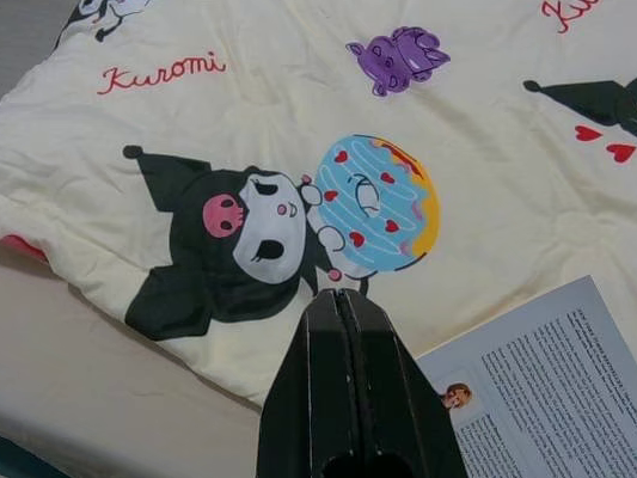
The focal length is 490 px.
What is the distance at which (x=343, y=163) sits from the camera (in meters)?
0.452

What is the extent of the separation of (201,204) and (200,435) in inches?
7.29

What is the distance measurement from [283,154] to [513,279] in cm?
22.3

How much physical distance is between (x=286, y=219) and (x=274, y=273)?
47mm

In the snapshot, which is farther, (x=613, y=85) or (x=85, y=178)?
(x=613, y=85)

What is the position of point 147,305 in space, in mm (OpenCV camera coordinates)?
(-136, 53, 387)

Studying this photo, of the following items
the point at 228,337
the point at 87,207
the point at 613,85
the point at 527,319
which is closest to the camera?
the point at 527,319

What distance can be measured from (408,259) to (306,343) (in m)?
0.321

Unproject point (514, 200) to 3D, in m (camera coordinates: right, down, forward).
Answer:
(0.168, -0.033, 0.431)

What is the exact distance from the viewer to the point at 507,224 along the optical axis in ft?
1.370

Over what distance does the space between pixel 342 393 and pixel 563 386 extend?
30.0 cm

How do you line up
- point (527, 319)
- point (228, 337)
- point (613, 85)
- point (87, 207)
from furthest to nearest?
point (613, 85) > point (87, 207) > point (228, 337) > point (527, 319)

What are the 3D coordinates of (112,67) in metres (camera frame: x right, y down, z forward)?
(-0.223, -0.185, 0.527)

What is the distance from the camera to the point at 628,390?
321mm

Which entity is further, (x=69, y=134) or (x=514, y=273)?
(x=69, y=134)

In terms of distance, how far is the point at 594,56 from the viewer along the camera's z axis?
0.523 metres

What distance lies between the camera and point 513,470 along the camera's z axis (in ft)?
1.034

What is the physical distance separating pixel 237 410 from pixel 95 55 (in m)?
0.420

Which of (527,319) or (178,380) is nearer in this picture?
(527,319)

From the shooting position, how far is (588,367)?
0.323 m

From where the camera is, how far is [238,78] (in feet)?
1.700

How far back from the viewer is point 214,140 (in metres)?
0.466

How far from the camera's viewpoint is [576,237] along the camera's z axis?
407 millimetres
